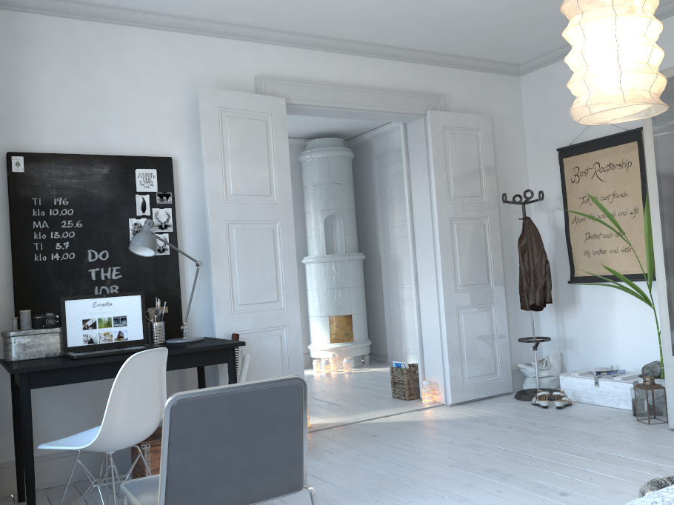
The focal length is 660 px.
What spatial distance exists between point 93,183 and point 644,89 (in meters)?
2.99

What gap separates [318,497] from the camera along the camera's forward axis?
3.22m

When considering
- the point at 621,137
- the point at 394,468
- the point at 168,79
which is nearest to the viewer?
the point at 394,468

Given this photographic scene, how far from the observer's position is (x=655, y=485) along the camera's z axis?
2.18 metres

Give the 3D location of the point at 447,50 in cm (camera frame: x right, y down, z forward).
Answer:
(88, -161, 528)

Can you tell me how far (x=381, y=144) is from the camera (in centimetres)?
794

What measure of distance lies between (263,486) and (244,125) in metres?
2.92

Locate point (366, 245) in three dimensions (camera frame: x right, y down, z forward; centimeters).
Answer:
(38, -9, 830)

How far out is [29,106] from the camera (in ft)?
12.5

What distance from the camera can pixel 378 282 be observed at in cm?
812

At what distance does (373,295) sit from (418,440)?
13.4 feet

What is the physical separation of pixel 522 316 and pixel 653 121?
10.6ft

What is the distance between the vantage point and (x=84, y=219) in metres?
3.86

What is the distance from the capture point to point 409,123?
5.47m

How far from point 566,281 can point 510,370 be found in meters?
0.89

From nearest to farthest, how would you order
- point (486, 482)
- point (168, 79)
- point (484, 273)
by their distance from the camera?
1. point (486, 482)
2. point (168, 79)
3. point (484, 273)

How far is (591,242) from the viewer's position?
530 cm

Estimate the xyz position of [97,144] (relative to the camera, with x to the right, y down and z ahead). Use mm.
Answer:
(-1461, -657, 3983)

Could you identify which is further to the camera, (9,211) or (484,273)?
(484,273)

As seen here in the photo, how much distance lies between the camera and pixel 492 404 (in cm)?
512

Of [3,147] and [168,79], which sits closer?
[3,147]

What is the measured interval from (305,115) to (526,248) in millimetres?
2032

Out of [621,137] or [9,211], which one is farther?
[621,137]
